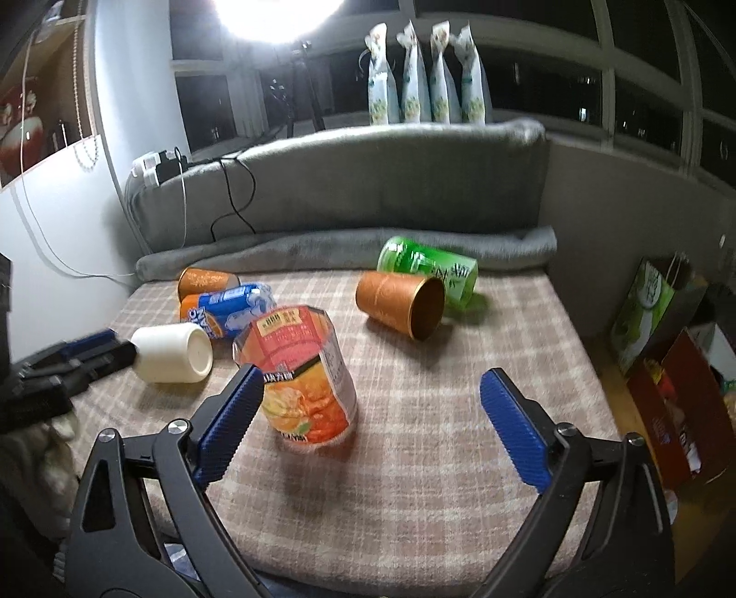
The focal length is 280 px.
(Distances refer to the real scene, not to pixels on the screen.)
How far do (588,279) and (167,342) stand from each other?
0.669 m

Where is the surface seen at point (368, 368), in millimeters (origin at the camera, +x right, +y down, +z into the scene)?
(-1, 79, 280)

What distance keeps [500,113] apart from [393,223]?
867 mm

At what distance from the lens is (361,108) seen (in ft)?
3.222

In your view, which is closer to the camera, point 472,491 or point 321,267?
point 472,491

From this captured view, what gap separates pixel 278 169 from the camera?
15.56 inches

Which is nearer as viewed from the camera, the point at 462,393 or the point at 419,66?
the point at 462,393

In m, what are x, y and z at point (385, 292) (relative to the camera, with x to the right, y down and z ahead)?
(0.017, 0.002, 0.288)

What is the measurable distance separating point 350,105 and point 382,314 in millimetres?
1046

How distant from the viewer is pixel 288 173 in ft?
1.304

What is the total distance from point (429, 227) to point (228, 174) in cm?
34.2

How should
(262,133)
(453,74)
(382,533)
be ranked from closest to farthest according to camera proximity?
(382,533) < (453,74) < (262,133)

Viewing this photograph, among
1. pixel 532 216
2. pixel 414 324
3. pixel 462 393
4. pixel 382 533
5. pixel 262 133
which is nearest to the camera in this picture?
pixel 382 533

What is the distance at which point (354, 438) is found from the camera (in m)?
0.219

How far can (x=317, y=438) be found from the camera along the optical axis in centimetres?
20.0

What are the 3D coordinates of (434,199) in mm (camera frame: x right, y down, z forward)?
(96, -133, 394)

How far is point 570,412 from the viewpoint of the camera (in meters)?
0.194

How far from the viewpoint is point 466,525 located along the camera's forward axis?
0.143 m

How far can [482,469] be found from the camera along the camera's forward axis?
17.8 cm

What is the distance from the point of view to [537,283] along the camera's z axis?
340mm

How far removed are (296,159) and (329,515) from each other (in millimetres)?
435

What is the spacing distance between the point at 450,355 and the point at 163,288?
0.544 meters
